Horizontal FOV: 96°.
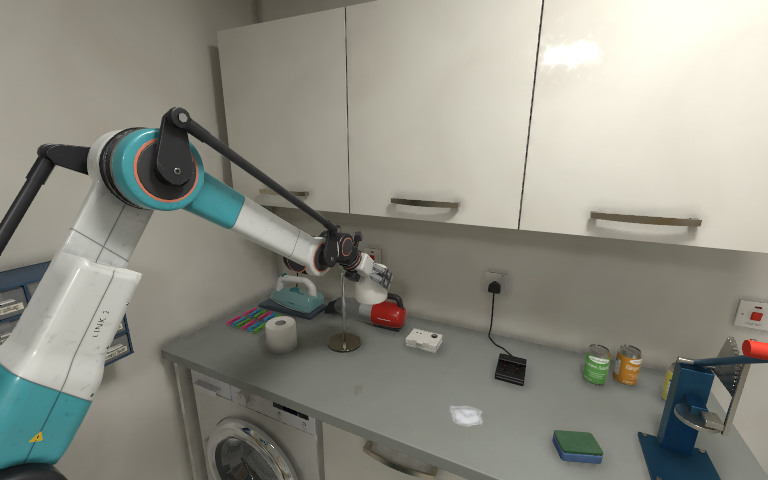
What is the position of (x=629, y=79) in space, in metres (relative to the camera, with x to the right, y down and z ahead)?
(0.562, -0.368, 0.787)

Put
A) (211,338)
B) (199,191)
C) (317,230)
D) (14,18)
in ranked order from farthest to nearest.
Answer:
(317,230), (211,338), (14,18), (199,191)

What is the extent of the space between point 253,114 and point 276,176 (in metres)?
0.24

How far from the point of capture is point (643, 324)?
1.17m

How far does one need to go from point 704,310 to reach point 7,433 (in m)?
1.58

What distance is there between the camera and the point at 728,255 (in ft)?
3.39

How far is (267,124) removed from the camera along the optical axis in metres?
1.25

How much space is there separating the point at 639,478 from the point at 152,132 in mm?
1166

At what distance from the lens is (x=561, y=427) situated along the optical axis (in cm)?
93.2

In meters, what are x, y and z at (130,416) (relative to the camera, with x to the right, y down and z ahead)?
(-0.911, 0.634, 1.235)

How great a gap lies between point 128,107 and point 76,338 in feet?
3.36

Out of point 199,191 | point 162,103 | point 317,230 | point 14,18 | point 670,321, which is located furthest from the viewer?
point 317,230

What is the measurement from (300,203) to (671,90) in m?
0.84

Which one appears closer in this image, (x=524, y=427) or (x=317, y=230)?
(x=524, y=427)

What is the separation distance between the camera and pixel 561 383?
3.634 ft

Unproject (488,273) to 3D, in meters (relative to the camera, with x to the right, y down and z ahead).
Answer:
(0.410, 0.131, 1.348)

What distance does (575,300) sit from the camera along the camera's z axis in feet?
4.08

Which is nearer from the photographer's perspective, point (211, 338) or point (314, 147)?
point (314, 147)

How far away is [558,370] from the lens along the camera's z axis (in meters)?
1.17

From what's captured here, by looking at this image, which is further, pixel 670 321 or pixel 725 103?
pixel 670 321

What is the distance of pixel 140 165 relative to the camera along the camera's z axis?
0.42m

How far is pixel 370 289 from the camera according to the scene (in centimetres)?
103.5

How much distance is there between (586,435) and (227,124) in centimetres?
153.6
